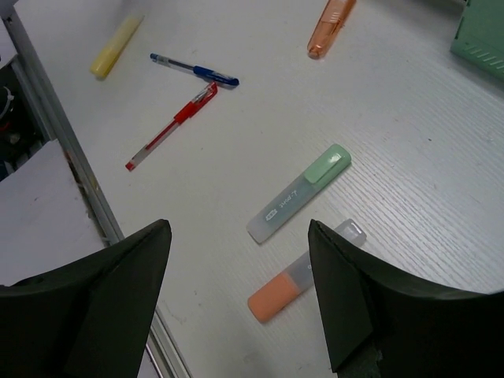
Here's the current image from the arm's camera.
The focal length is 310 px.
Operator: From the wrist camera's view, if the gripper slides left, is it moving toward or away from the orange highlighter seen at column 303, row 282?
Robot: away from
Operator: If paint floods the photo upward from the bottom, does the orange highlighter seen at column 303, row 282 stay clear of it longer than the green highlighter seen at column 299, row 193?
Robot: no
